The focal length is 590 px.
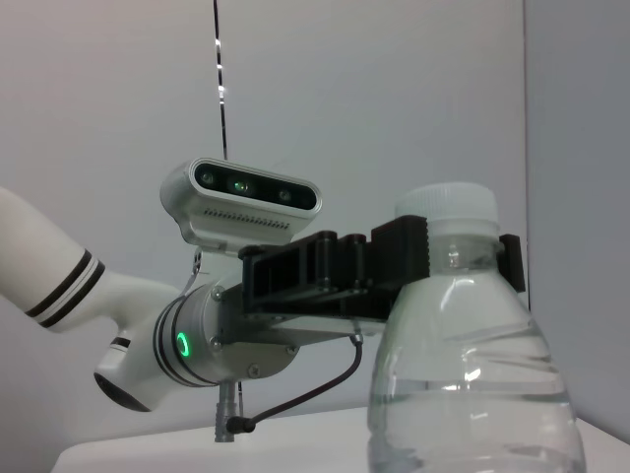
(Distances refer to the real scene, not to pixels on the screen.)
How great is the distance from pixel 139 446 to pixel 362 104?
1.605 ft

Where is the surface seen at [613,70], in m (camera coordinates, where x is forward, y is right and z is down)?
(0.615, 0.298, -0.171)

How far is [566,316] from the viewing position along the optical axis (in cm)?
74.2

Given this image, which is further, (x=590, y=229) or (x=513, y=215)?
(x=513, y=215)

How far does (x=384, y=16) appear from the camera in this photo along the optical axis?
743mm

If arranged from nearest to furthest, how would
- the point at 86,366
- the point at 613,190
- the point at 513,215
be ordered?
the point at 613,190
the point at 86,366
the point at 513,215

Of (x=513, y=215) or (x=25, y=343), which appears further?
(x=513, y=215)

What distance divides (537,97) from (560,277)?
0.746ft

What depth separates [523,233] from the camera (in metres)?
0.809

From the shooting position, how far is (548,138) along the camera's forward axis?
29.11 inches

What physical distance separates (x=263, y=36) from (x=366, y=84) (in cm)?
13.9

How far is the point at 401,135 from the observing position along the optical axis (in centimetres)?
76.5

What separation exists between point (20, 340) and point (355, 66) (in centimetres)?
51.4

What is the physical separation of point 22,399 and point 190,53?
0.449m

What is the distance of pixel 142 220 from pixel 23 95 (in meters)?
0.188

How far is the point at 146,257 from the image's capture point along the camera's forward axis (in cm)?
72.0

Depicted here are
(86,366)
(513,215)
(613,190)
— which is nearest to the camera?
(613,190)

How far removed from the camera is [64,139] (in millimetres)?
689

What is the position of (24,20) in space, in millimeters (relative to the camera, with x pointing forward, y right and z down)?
(670, -331, -242)

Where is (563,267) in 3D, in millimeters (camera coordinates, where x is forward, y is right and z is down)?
(736, 296, 37)

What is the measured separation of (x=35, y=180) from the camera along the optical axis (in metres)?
0.686

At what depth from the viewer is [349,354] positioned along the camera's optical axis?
2.577 ft
